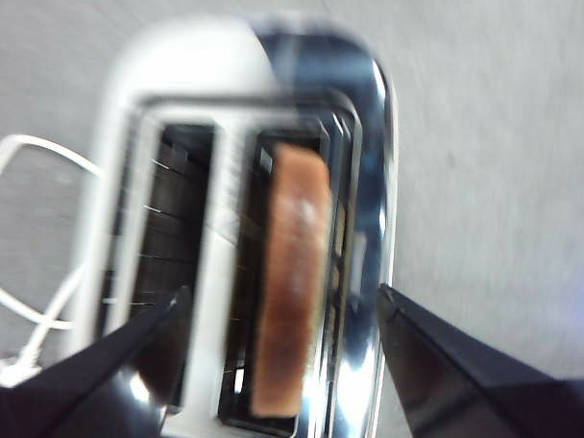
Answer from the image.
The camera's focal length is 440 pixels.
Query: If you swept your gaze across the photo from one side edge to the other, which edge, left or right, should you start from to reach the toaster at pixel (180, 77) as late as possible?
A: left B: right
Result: B
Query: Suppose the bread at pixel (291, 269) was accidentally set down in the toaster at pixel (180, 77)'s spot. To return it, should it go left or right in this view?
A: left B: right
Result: B
